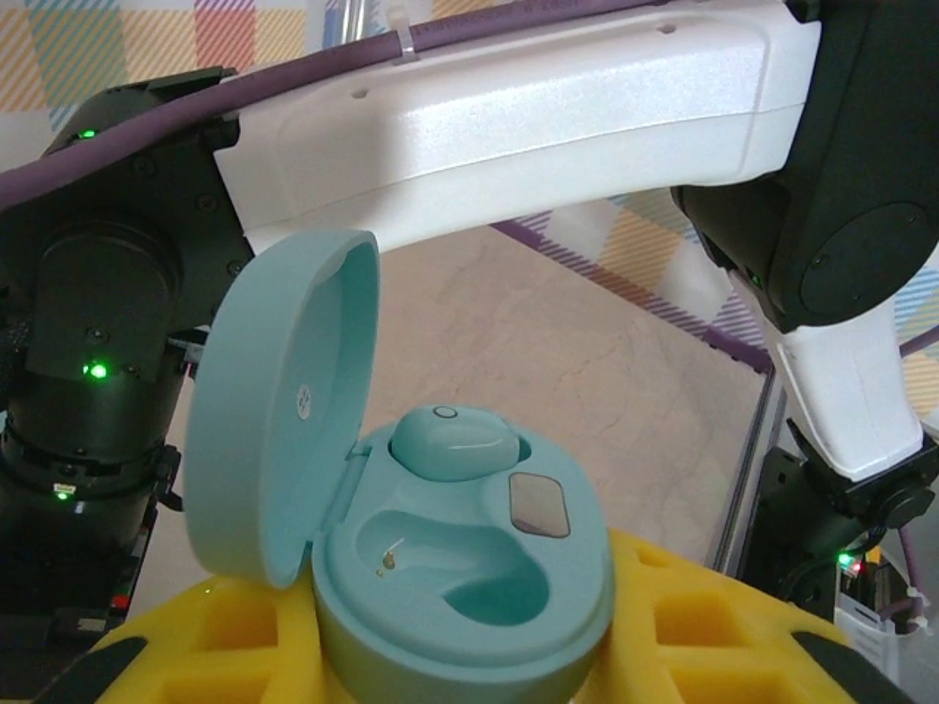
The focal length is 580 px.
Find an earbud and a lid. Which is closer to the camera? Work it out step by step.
Earbud: pixel (448, 443), depth: about 8.9 cm
Lid: pixel (285, 370), depth: about 5.3 cm
Comparison: 5.3 < 8.9
Closer: lid
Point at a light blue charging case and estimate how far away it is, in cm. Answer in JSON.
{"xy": [464, 590], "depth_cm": 7.3}
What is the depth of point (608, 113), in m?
0.17
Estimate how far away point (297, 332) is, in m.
0.06
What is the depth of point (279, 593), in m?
0.07
